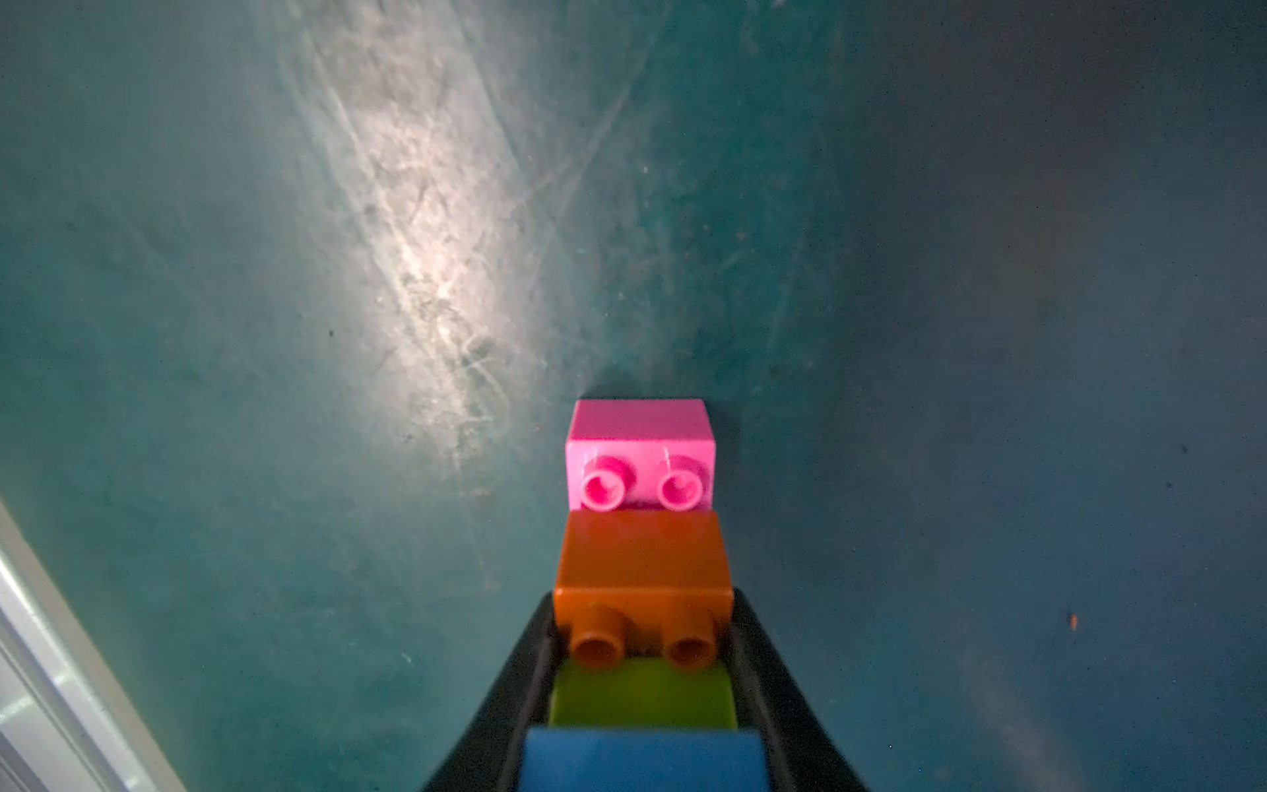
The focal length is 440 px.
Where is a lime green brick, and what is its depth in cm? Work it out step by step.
Pixel: (644, 694)
Opposite edges: (553, 691), (732, 694)
Apparent size = √((732 - 553)² + (694 - 691)²) = 179 px
True size ≈ 3.0 cm
Depth = focal length × true size / apparent size = 440 × 3.0 / 179 = 7.4 cm
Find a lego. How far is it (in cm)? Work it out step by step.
Pixel: (640, 443)
Opposite edges: (565, 455), (714, 454)
Apparent size = √((714 - 565)² + (455 - 454)²) = 149 px
True size ≈ 3.1 cm
Depth = focal length × true size / apparent size = 440 × 3.1 / 149 = 9.2 cm
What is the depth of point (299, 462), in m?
0.115
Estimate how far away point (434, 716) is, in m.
0.152
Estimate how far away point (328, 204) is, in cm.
9.3
